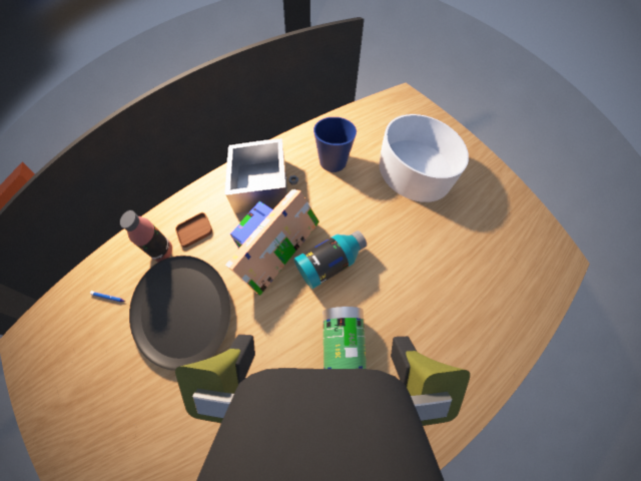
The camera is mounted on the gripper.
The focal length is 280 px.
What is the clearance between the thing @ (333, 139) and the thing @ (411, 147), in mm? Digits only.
53
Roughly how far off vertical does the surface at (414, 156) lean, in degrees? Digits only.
90
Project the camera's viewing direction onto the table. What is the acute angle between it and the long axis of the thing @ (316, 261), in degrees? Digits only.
56
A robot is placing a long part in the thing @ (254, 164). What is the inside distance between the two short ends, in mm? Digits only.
99
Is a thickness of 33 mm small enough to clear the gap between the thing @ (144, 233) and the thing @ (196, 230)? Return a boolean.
False
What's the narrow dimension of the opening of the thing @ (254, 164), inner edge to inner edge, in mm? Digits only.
87
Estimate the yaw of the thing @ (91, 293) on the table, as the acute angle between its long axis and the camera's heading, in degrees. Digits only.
87
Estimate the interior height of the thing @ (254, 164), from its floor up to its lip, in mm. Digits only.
54
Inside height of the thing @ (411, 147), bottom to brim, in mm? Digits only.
72
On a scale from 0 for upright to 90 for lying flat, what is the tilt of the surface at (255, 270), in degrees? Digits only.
32
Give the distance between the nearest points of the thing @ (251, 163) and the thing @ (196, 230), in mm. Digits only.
49
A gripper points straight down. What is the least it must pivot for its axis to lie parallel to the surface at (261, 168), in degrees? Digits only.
89
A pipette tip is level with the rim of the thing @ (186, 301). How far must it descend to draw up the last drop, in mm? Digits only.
11
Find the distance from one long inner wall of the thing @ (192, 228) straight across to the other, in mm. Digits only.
45
